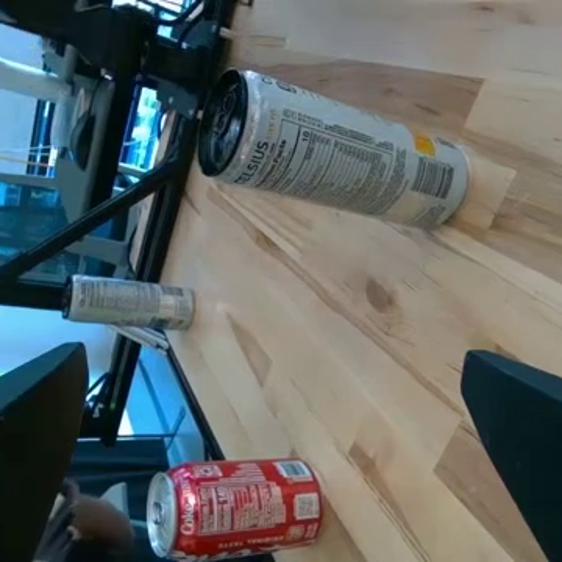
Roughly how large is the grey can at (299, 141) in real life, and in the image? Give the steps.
Real size: about 16.1 cm
Edge pixels: (204, 118), (466, 183)
Size in pixels = sqrt((466 - 204)^2 + (183 - 118)^2) = 270 px
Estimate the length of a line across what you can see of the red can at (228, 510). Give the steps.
Real size: about 12.8 cm
Edge pixels: (148, 513), (320, 507)
Size in pixels = sqrt((320 - 148)^2 + (513 - 507)^2) = 172 px
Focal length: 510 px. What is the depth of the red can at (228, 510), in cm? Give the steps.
Depth = focal length * real size / size in pixels = 510 * 12.8 / 172 = 38.0 cm
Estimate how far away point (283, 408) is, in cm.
45.5
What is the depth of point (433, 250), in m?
0.324
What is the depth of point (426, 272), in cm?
32.7
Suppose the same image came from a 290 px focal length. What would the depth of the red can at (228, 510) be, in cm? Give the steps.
Depth = focal length * real size / size in pixels = 290 * 12.8 / 172 = 21.6 cm
